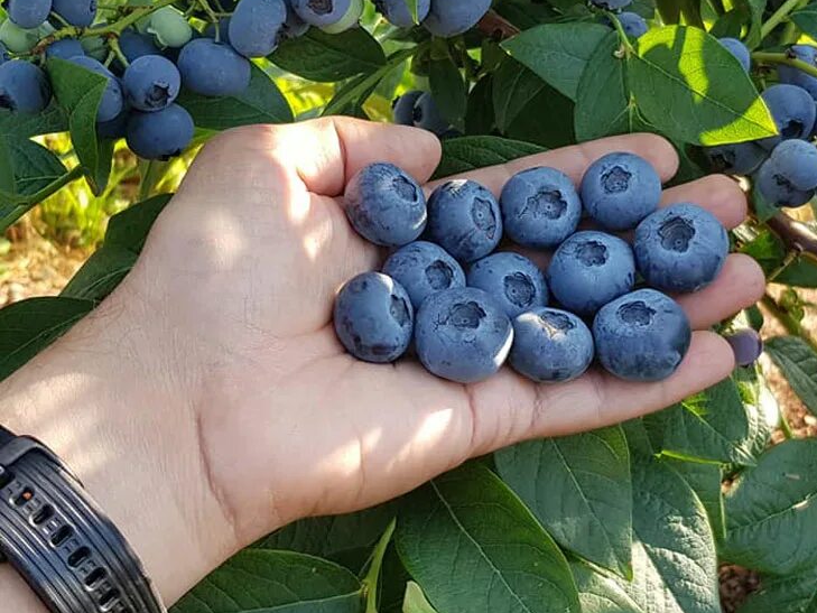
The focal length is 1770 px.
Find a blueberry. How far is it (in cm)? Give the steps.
Pixel: (463, 335)
Edge pixels: (417, 314), (507, 354)
Span in pixels = sqrt((507 - 417)**2 + (354 - 314)**2) = 98 px
Real span ~ 2.2 cm
Depth = focal length * real span / span in pixels = 1770 * 2.2 / 98 = 39.7 cm
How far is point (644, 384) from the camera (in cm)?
40.4
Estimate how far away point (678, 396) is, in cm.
40.5
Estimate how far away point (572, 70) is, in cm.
39.9
